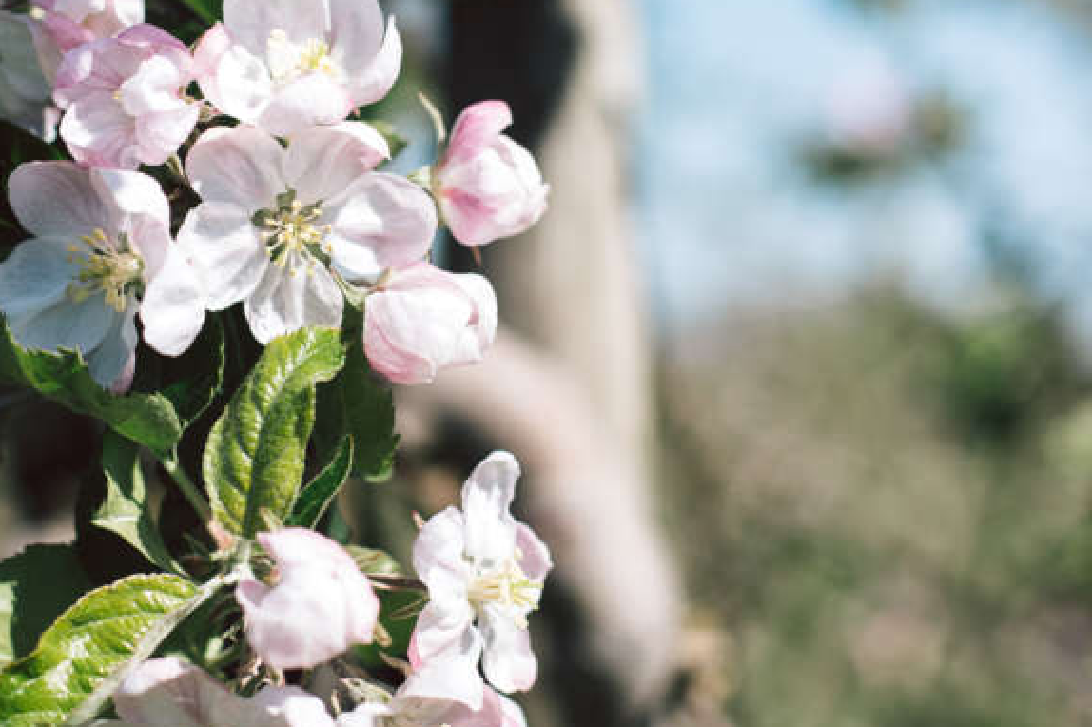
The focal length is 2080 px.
How far does the green leaf at column 69, row 672 lie from the point of view of this shot? Tell me briefly.
Answer:
Around 27.9 centimetres.
Please compute the straight-line distance between the green leaf at column 69, row 672 and the pink flower bud at column 307, row 602. Tell me briefly.
Answer:
~3.3 centimetres
Estimate how far the flower cluster at column 149, row 267 lies from the spot at column 406, row 314 in the physical scene. Tell me briefly.
Answer:
Estimated: 3.8 centimetres.
Along the viewing direction, how far away is the flower cluster at column 149, row 267? Tell me briefly.
Answer:
It's roughly 29.4 centimetres from the lens.
How far is the pink flower bud at column 307, row 602 from me, looking through this camera? Tell me briefly.
Answer:
About 27.7 centimetres from the camera.
Work out how far the spot at column 282, row 118 is from the camera's viewpoint. Tell me briefly.
Answer:
Roughly 29.6 centimetres from the viewpoint.
